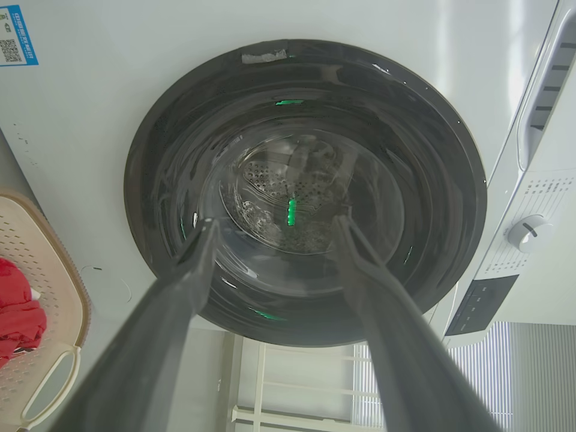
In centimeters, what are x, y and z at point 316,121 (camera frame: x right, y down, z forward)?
(3.4, -11.4, 35.1)

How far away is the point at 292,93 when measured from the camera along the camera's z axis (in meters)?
0.33

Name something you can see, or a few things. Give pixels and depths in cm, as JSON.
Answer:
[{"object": "basket", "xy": [6, 240], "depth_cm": 39.9}]

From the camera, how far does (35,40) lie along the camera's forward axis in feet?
1.13

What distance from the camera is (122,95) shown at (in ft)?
1.21

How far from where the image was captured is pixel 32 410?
377 mm

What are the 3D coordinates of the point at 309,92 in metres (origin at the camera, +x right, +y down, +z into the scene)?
(0.024, -0.137, 0.322)

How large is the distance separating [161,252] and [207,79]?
284 millimetres

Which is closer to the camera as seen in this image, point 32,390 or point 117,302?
point 32,390

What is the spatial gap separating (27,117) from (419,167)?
55.5cm

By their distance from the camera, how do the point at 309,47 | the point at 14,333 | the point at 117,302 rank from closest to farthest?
the point at 309,47
the point at 14,333
the point at 117,302

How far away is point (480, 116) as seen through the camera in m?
0.34

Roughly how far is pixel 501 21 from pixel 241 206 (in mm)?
410

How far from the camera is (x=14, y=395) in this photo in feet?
1.27

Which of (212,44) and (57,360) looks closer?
(212,44)

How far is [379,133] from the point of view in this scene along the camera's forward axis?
0.35 metres

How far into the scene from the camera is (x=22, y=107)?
0.40 meters

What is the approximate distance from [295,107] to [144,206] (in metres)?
0.26
